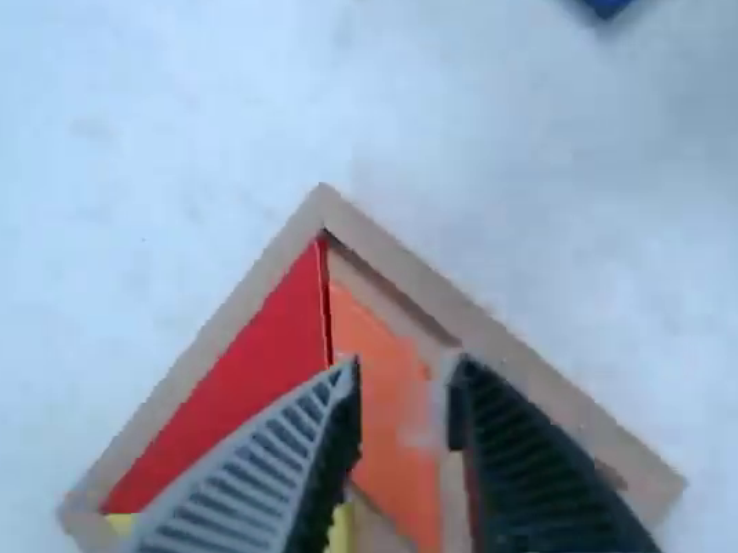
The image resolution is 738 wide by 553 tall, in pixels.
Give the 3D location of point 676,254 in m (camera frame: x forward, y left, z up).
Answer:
(0.156, -0.078, 0.006)

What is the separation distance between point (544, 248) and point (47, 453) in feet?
0.50

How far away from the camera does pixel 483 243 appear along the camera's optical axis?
167 mm

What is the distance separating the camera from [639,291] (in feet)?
0.52

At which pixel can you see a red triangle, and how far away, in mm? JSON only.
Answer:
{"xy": [236, 396], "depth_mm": 168}

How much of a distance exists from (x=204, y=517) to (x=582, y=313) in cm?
10.9

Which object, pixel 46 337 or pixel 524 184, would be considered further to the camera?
pixel 46 337

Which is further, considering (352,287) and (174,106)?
(174,106)

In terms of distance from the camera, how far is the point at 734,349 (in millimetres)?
151

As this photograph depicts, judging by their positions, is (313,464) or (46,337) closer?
(313,464)

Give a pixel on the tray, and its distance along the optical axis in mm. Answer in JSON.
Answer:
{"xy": [506, 339], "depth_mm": 161}

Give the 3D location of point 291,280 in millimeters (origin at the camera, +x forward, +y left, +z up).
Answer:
(169, 21, -1)

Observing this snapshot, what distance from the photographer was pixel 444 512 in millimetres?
161

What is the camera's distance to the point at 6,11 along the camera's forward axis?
20.8 cm

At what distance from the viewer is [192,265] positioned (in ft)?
0.60

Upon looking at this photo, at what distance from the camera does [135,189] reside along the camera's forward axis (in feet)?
0.63

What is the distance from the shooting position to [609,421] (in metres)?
0.15

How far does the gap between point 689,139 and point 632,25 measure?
35mm

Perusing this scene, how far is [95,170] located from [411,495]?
134 mm
